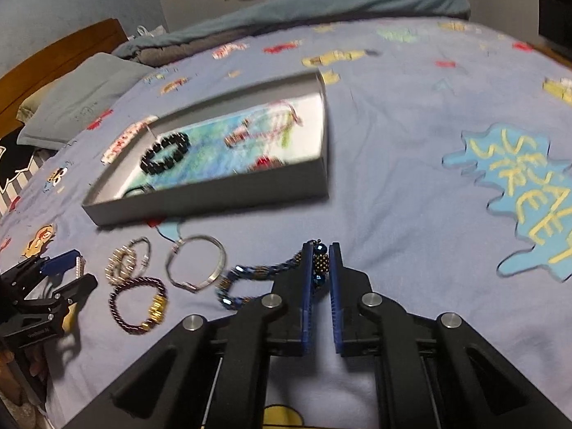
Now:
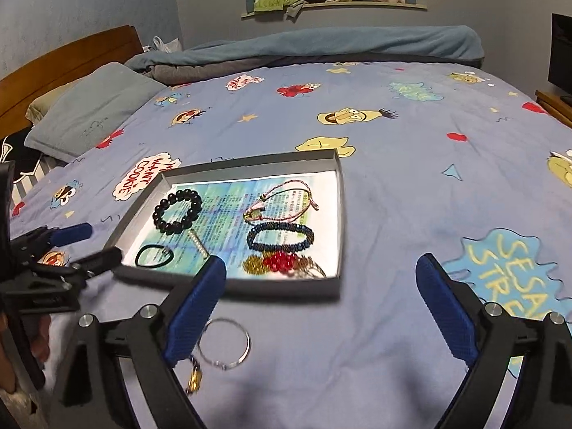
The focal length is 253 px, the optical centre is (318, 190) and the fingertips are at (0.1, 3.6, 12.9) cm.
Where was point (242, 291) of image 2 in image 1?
[221, 203]
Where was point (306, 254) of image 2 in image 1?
[289, 158]
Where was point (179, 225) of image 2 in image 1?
[162, 166]
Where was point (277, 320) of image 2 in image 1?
[257, 227]
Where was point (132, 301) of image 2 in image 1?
[110, 244]
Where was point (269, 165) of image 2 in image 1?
[252, 96]
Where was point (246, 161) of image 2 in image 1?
[229, 96]
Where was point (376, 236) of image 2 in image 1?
[365, 135]
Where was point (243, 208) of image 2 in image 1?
[226, 136]
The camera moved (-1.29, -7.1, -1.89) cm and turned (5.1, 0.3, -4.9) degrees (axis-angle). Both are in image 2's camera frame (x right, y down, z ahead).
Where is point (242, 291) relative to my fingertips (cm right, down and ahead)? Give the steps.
Match in image 1: (221, 203)
Lens distortion: too large to triangulate
Depth by eye ≈ 20.1 cm
Right of the camera ≈ -6.6 cm
Down from the camera ≈ 8.8 cm
Offset = (right, down, depth) - fingertips = (-6.6, 8.8, 20.1) - (0.1, 3.6, 12.9) = (-6.7, 5.2, 7.2) cm
If I closed now, would that point be between the fingertips? no
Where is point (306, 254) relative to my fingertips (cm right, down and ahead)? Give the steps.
Match in image 1: (289, 158)
Lens distortion: small
With the camera's turn undone = (289, 158) rotated by (-5.1, -0.3, 4.9) degrees = (290, 178)
Disparity in y = 178 - 254 = -76 px
Pixels from centre = 178 - 190 = -12 px
Depth = (focal length * move down - pixels from centre * move ahead) / disparity = (253 * (-7.1) - (-12) * (-1.89)) / (-76) = (-1796.3 - 22.68) / (-76) = -1818.98 / (-76) = 23.9 cm
Right of the camera ≈ -1.1 cm
Down from the camera ≈ 6.2 cm
Offset = (right, down, depth) - fingertips = (-1.1, 6.2, 23.9) - (0.1, 3.6, 12.9) = (-1.2, 2.6, 11.0) cm
If I closed now, would that point be between the fingertips? no
